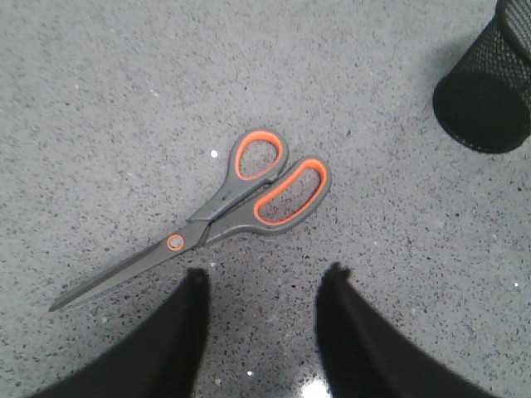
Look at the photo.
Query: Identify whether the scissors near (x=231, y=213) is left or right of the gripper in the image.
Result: Left.
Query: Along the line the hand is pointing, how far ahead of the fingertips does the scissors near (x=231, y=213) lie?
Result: 0.154 m.
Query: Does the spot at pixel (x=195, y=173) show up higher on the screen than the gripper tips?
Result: Yes.
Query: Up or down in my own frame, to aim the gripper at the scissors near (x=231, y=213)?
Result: Down.
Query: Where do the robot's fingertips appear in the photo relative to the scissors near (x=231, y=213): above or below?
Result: Below.
